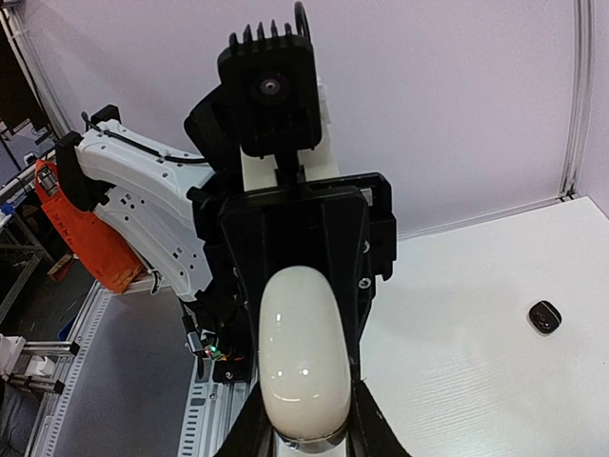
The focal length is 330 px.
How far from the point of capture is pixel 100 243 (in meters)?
0.691

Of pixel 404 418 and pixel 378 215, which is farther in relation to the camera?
pixel 404 418

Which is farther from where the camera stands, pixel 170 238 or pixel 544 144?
pixel 544 144

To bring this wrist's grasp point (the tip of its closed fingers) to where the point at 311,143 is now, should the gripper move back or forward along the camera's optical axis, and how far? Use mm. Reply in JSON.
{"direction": "forward", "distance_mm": 37}

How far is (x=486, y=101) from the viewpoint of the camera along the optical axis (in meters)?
0.501

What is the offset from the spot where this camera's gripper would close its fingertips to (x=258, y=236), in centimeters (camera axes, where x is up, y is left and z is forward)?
(4.9, 2.1, 4.3)

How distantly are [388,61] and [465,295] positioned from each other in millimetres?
404

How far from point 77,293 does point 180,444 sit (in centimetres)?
264.0

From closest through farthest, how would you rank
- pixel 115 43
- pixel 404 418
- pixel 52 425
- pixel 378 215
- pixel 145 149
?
pixel 378 215 < pixel 145 149 < pixel 404 418 < pixel 115 43 < pixel 52 425

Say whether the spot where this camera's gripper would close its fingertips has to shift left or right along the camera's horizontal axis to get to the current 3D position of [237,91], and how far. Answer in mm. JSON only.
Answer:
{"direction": "left", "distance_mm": 27}

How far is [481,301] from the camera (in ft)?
1.535

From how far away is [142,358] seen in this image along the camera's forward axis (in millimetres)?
573

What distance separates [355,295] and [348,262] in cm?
1.4

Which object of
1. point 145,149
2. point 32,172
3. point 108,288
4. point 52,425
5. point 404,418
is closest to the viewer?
point 145,149

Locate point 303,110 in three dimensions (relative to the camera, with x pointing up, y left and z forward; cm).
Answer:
(4.5, 0.1, 12.0)

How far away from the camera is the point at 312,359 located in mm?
67

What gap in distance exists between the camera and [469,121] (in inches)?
20.77

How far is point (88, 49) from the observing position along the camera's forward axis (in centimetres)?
42.8

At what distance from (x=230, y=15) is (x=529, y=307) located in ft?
2.156

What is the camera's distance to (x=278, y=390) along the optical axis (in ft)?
0.209

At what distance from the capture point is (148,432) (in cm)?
44.0

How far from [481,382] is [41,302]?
3.540 meters

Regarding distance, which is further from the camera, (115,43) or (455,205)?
(455,205)

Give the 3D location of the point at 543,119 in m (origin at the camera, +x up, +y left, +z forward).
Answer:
(0.220, -0.484, 0.512)

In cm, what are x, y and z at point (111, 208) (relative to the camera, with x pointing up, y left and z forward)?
(2.4, 25.5, 37.5)

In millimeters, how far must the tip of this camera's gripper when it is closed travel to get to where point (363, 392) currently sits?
20

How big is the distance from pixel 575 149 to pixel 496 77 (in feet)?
0.916
